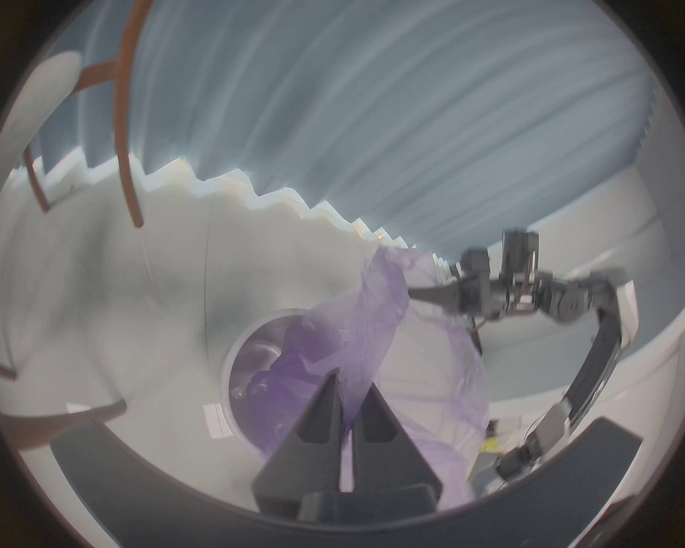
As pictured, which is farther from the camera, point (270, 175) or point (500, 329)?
point (500, 329)

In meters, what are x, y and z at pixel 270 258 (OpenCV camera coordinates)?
(-0.225, -0.051, 0.558)

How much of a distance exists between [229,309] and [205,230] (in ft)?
0.778

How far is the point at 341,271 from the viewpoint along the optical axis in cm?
75.7

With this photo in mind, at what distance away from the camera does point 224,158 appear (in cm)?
44.0

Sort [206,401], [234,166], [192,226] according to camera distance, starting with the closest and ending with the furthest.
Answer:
[206,401] → [192,226] → [234,166]

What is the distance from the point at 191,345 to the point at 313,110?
614mm

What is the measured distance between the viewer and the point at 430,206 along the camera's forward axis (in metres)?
0.912

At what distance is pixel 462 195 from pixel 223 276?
111.2 cm

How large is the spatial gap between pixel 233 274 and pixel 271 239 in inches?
7.15

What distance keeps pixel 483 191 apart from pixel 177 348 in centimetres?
138.5

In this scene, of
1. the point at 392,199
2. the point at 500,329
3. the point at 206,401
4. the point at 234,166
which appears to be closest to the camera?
the point at 206,401

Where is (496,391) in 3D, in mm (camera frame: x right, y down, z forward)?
(1010, 762, 852)

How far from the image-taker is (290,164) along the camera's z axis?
53.2 centimetres

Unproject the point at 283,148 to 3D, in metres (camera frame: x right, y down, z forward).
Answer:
(-0.163, -0.349, 0.438)

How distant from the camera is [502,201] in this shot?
0.876 metres

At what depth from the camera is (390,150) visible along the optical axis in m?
0.594

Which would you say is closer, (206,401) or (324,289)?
(206,401)

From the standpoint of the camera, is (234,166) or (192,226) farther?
(234,166)

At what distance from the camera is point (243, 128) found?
0.389 meters

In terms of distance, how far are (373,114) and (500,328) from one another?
2272 mm

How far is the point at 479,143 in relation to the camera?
0.533 metres

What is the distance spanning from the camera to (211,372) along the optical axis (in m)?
0.334
